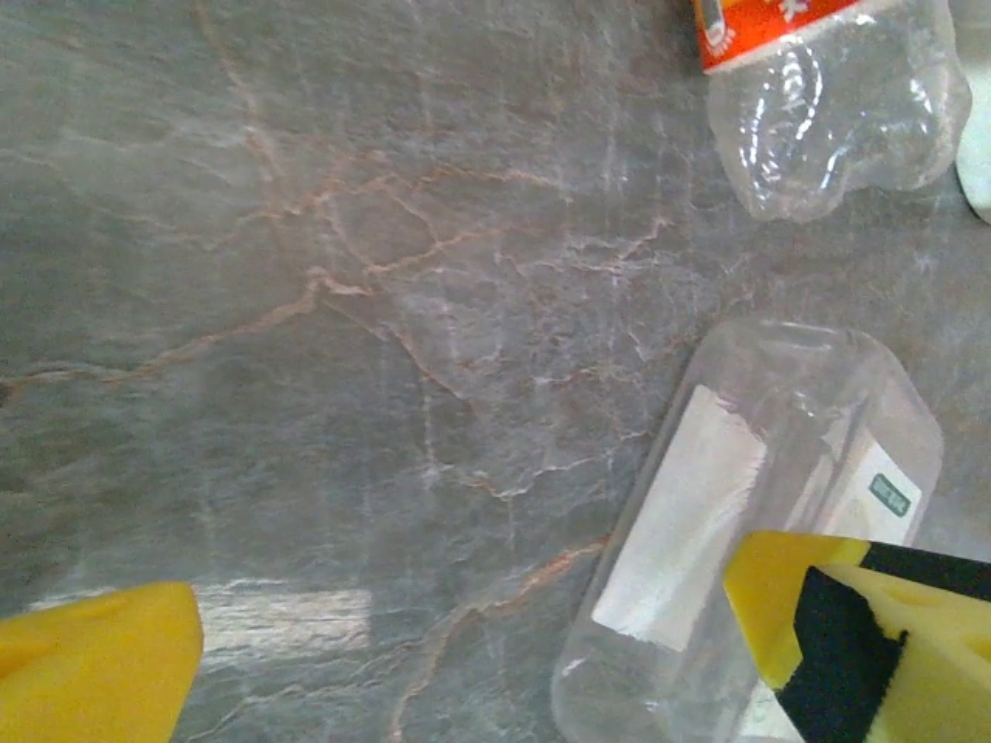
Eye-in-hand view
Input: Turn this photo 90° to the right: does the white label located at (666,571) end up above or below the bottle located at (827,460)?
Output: above
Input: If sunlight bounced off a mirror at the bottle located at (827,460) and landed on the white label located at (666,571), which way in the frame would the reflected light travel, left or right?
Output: left
